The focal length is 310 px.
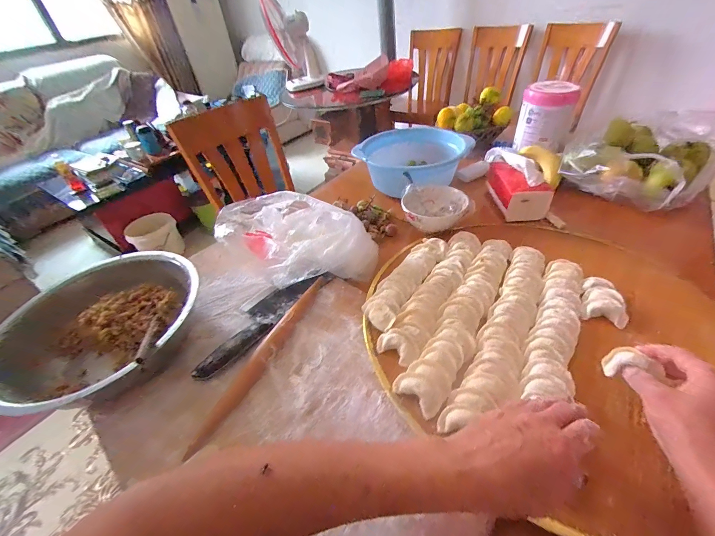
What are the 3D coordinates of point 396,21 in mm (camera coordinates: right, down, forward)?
(278, -1741, 2192)

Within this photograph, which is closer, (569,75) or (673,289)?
(673,289)

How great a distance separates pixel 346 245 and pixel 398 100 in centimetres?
240.0

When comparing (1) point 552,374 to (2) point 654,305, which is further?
(2) point 654,305

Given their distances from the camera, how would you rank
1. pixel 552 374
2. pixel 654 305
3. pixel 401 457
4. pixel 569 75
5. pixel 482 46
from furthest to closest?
pixel 482 46, pixel 569 75, pixel 654 305, pixel 552 374, pixel 401 457

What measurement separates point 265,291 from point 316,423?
0.794ft

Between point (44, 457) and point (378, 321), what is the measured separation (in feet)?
4.298

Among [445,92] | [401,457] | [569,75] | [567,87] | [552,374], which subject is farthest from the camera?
[445,92]

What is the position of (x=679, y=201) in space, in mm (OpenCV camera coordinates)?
(691, -143, 665)

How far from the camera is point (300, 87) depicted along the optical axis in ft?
6.973

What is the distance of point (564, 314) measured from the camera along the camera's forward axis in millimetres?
446

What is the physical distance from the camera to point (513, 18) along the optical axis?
205.6 cm

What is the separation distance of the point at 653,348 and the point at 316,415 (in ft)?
1.299

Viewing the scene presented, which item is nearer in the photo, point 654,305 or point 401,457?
point 401,457

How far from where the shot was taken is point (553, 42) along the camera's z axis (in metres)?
1.895

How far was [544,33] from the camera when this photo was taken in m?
1.970

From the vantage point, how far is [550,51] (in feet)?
6.350

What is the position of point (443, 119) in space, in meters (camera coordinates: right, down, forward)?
(0.263, -0.452, 0.947)

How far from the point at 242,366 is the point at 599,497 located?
1.414 ft

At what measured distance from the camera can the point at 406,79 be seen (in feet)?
6.751

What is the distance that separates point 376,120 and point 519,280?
187.9 centimetres

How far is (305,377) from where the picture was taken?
0.431 m

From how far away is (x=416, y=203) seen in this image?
72.5 cm
